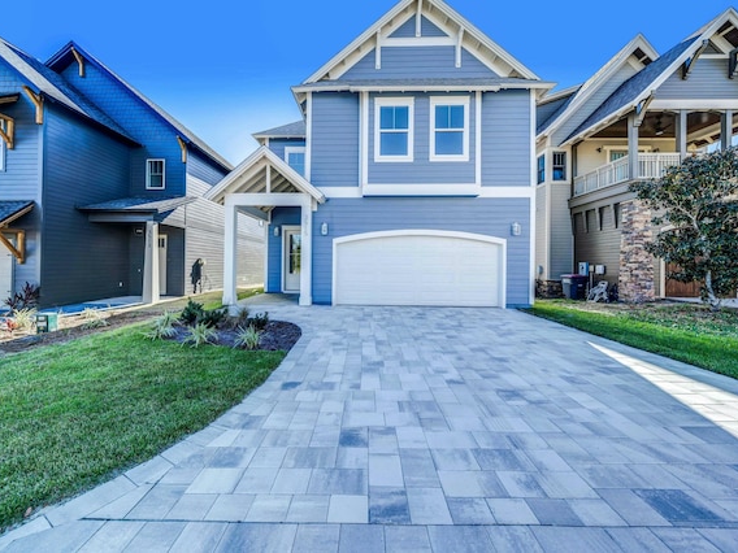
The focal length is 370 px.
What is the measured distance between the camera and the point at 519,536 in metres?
2.07

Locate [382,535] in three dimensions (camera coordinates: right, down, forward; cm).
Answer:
(7, 143, 206)

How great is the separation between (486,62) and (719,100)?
796cm

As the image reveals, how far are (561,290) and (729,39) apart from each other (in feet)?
31.1

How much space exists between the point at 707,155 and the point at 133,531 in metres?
13.8

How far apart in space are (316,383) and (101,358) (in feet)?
11.1

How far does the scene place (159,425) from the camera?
3.26 m

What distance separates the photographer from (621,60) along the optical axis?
47.3ft

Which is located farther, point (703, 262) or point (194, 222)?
point (194, 222)

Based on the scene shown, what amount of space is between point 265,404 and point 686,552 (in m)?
3.34

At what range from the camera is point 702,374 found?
502 cm

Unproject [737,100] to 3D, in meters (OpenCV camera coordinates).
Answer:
(11.84, -5.67, 12.29)

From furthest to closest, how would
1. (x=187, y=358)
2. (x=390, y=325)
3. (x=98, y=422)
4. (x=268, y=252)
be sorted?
(x=268, y=252) → (x=390, y=325) → (x=187, y=358) → (x=98, y=422)

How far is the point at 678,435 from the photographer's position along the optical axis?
331cm

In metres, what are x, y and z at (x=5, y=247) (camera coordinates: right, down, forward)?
(-10.65, -0.86, 10.62)

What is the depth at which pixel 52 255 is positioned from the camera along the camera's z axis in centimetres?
1091

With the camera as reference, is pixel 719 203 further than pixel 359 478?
Yes

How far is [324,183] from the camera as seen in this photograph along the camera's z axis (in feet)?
36.3

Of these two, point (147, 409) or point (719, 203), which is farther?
point (719, 203)

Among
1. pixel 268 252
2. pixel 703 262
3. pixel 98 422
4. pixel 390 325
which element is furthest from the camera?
pixel 268 252

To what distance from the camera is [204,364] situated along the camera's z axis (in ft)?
16.8

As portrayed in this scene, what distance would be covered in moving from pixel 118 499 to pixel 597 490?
3.11m

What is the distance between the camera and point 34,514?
215 centimetres
